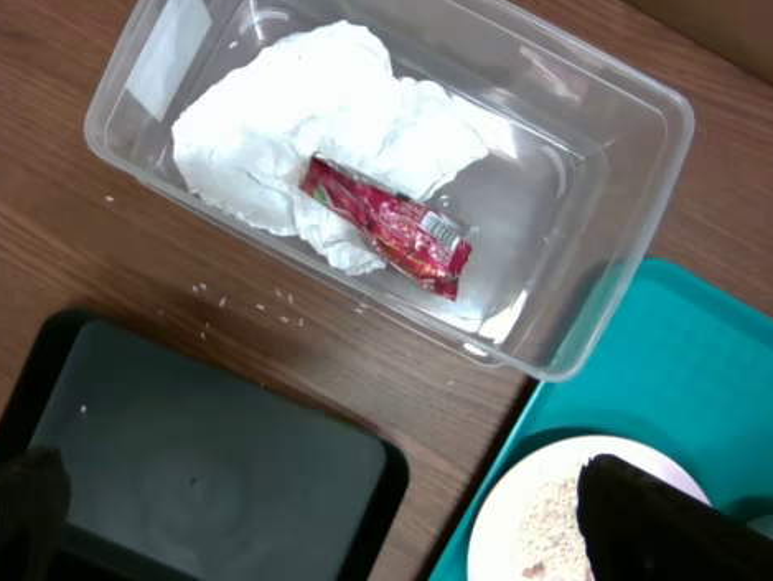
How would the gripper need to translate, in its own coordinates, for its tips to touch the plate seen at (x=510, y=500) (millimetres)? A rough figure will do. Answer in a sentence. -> It needs 134 millimeters to the right, 242 millimeters down and 212 millimeters forward.
